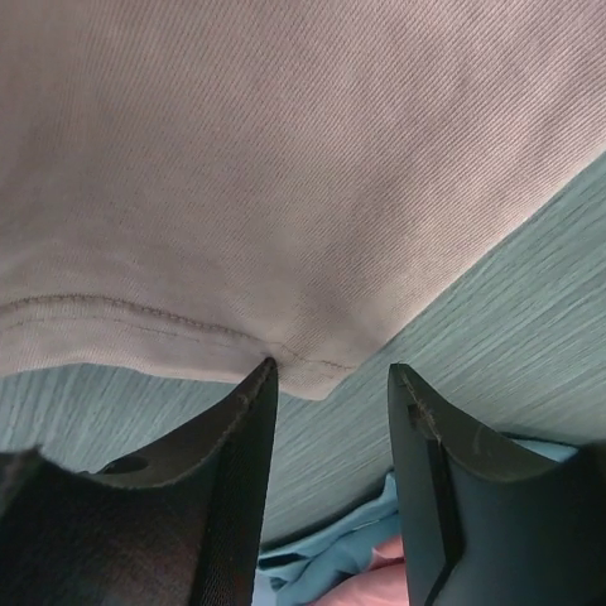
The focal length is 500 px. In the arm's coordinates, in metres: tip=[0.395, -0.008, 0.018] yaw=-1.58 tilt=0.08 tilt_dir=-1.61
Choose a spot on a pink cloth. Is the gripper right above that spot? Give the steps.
Pink cloth: at (380, 586)
Where the gripper would land: (335, 366)
Gap right in the image ~ 0.019 m
Gap up in the image ~ -0.162 m
Image right, in the arm's axes = (cos(yaw), sin(yaw)) = (cos(-1.58), sin(-1.58)) = (-0.009, -1.000)
Image up, in the arm's axes = (-sin(yaw), cos(yaw)) = (1.000, -0.009)
Move = gap right * image right + gap up * image up = 0.019 * (-0.009, -1.000) + (-0.162) * (1.000, -0.009) = (-0.162, -0.018) m
New position = tip + move = (0.395, -0.008) + (-0.162, -0.018) = (0.233, -0.026) m
Distance to move = sqrt((-0.162)**2 + (-0.018)**2) = 0.163 m
Lined up (within 0.02 m)? 0.163 >= 0.02, so no
